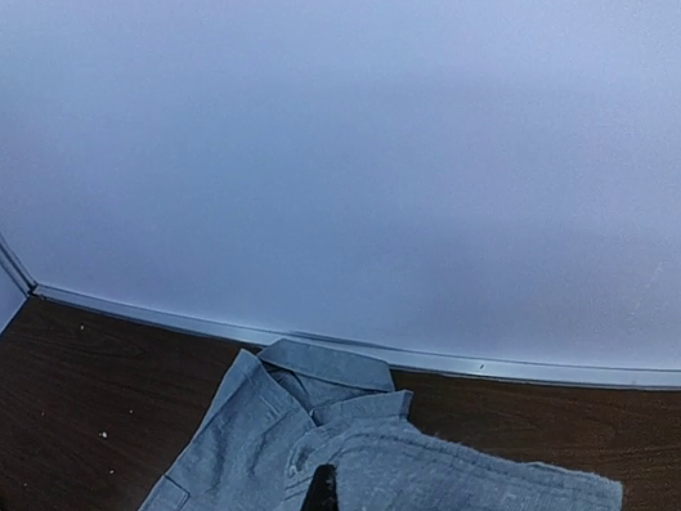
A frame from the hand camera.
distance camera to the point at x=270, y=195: 0.404 m
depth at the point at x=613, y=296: 0.369 m
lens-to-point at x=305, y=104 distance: 0.328 m
